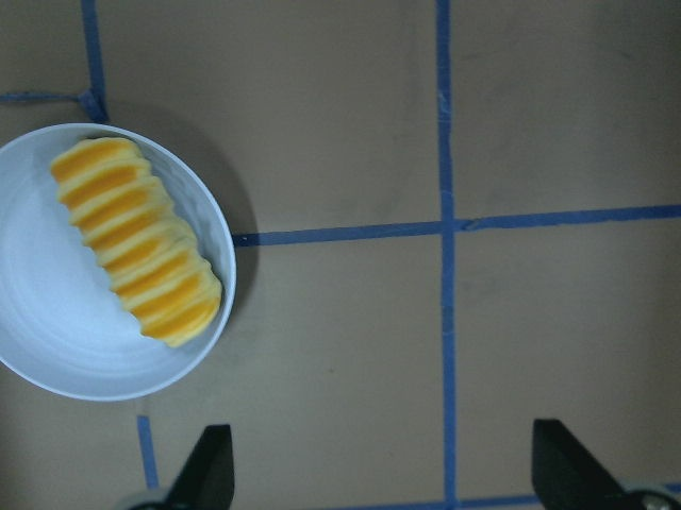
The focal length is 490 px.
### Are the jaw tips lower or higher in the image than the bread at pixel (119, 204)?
The jaw tips are lower in the image.

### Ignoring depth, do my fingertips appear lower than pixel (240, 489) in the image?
No.

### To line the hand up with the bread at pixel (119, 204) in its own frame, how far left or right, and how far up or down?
The gripper should go 6.2 in to the left and 3.0 in up.

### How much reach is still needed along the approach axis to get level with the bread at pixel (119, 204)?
The bread at pixel (119, 204) is 6.6 in ahead.

